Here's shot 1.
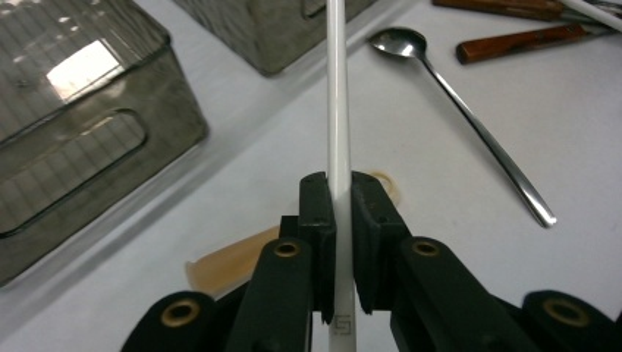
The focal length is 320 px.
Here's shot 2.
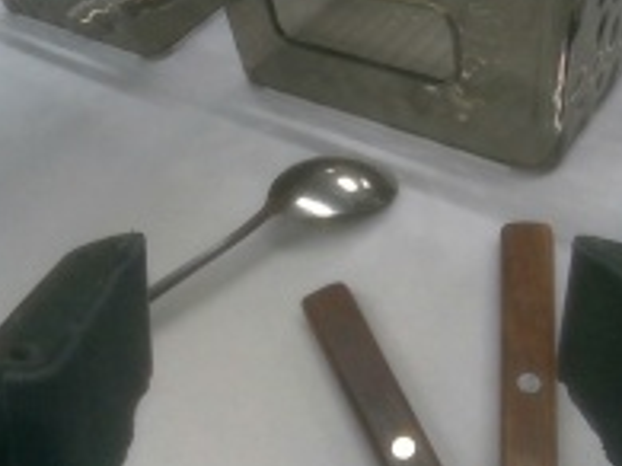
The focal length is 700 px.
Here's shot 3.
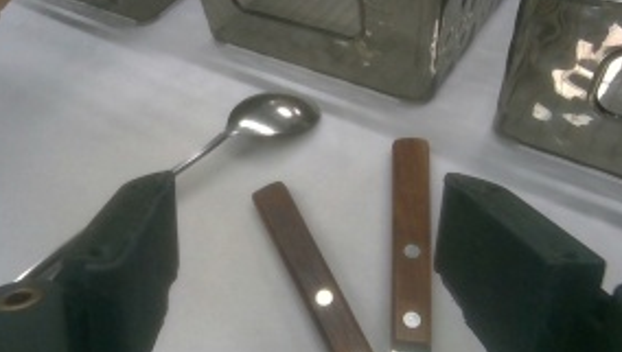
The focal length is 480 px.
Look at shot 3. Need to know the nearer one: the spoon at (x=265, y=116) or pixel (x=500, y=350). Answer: Between the spoon at (x=265, y=116) and pixel (x=500, y=350), the one closer to the camera is pixel (x=500, y=350).
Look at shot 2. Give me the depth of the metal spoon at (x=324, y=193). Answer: The range from the camera to the metal spoon at (x=324, y=193) is 25.3 cm.
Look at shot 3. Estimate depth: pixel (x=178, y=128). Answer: Pixel (x=178, y=128) has a depth from the camera of 25.9 cm.
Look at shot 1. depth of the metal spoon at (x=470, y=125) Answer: The camera sees the metal spoon at (x=470, y=125) at a depth of 21.4 cm.
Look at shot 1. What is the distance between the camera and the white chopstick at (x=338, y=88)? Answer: Looking through the camera, the white chopstick at (x=338, y=88) is about 14.0 cm away.
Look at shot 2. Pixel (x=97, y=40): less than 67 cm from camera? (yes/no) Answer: Yes.
